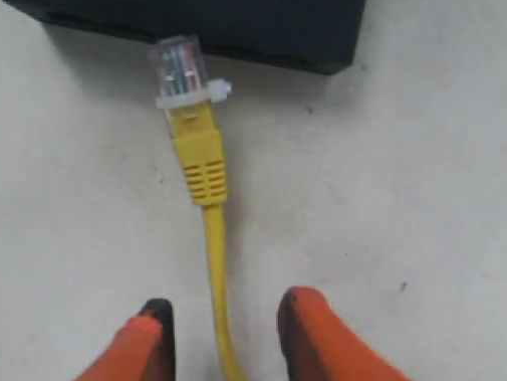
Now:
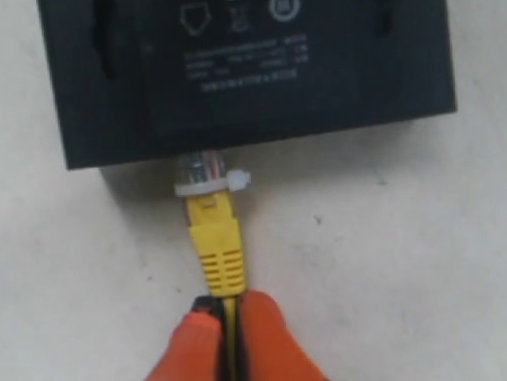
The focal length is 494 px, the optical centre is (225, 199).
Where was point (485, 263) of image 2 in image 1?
[465, 130]
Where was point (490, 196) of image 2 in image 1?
[465, 67]
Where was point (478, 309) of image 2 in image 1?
[463, 172]
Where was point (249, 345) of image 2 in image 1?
on the gripper
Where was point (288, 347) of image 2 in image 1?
on the gripper
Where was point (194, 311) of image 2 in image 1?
on the gripper
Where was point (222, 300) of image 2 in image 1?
on the gripper
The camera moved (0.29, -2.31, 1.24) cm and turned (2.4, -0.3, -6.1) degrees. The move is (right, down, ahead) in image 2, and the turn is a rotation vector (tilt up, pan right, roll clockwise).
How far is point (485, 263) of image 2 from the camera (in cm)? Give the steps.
In image 1: (465, 130)
Lens distortion: small
Corrected for the turn = (465, 130) rotated by (-2.4, 0.3, 6.1) degrees = (472, 177)
Shift in y = 177 - 263 = -86 px
Pixels from centre = 177 - 199 = -22 px
Depth = (focal length × move down - pixels from centre × move ahead) / shift = (494 × (-2.31) - (-22) × 1.24) / (-86) = (-1141.14 - (-27.28)) / (-86) = -1113.86 / (-86) = 13.0 cm
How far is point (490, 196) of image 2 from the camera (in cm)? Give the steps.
In image 1: (465, 67)
Lens distortion: small
Corrected for the turn = (465, 67) rotated by (-2.4, 0.3, 6.1) degrees = (477, 115)
Shift in y = 115 - 196 = -81 px
Pixels from centre = 115 - 199 = -84 px
Depth = (focal length × move down - pixels from centre × move ahead) / shift = (494 × (-2.31) - (-84) × 1.24) / (-81) = (-1141.14 - (-104.16)) / (-81) = -1036.98 / (-81) = 12.8 cm
